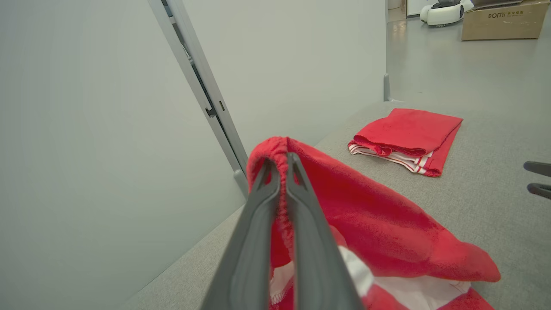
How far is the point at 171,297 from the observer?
333mm

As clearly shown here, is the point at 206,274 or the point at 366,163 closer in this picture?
the point at 206,274

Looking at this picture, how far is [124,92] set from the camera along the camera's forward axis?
41.9 centimetres

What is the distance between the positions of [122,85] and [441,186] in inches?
25.24

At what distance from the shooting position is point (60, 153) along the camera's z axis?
0.382 meters

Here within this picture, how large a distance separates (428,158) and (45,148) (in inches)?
28.59

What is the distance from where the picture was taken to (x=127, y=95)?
0.423 meters

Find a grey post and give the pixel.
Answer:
[202,85]

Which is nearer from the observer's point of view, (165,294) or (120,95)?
(165,294)

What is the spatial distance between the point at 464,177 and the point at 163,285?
0.577 m

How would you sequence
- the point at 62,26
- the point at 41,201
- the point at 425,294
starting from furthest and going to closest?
the point at 41,201 > the point at 62,26 > the point at 425,294

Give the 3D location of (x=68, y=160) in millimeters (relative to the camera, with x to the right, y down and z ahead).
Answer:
(-399, 22, 392)

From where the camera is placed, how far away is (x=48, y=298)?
421 mm

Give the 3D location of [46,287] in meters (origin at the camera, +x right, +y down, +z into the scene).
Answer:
(-0.492, 0.299, 0.418)

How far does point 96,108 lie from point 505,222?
0.723m

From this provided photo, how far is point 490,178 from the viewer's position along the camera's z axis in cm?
36.5

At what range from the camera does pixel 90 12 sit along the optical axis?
0.349 metres

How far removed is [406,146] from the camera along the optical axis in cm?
43.3
